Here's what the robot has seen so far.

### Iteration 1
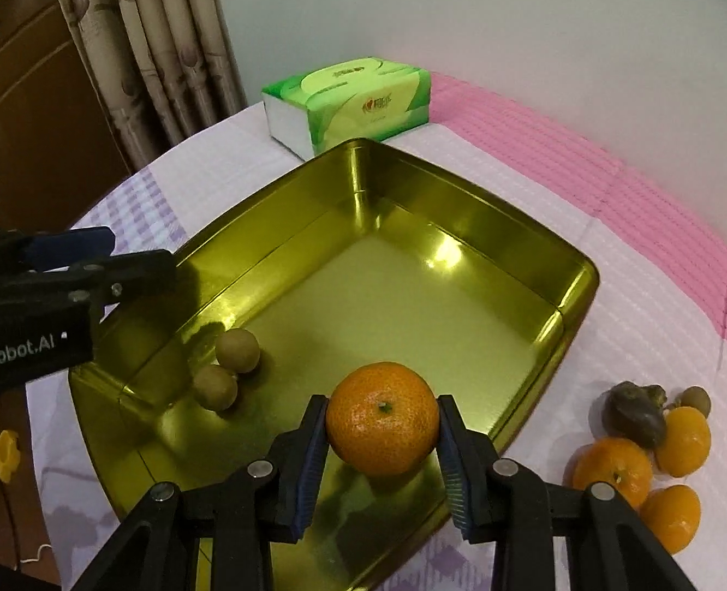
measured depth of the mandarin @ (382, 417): 9.6 cm
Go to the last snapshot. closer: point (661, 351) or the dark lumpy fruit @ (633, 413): The dark lumpy fruit @ (633, 413)

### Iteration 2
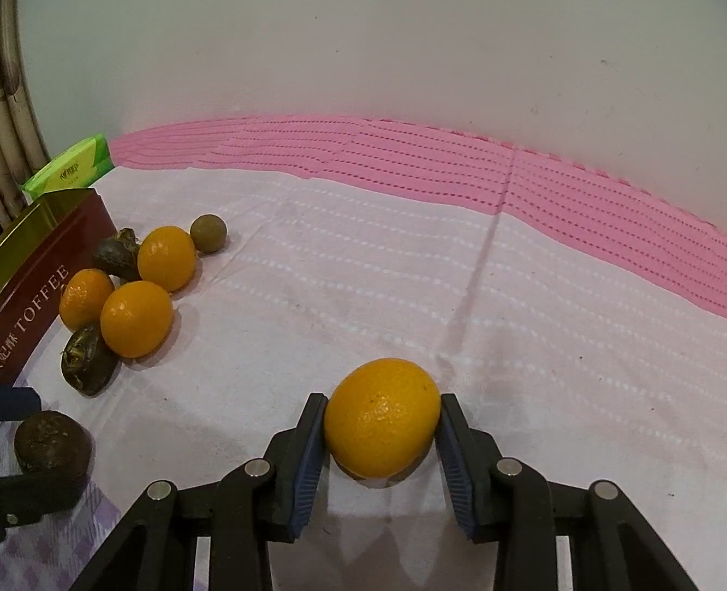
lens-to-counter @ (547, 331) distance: 14.3 cm
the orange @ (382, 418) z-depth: 9.4 cm
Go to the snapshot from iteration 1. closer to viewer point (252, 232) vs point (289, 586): Point (289, 586)
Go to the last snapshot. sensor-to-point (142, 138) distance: 43.7 cm
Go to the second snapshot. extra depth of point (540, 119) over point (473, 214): 5.5 cm
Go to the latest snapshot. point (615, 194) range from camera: 23.4 cm
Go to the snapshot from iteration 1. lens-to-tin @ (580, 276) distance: 14.6 cm
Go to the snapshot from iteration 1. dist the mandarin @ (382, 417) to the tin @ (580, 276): 12.5 cm
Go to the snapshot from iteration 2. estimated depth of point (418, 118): 32.2 cm
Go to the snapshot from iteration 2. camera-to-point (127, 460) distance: 10.8 cm
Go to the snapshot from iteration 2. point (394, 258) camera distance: 18.4 cm
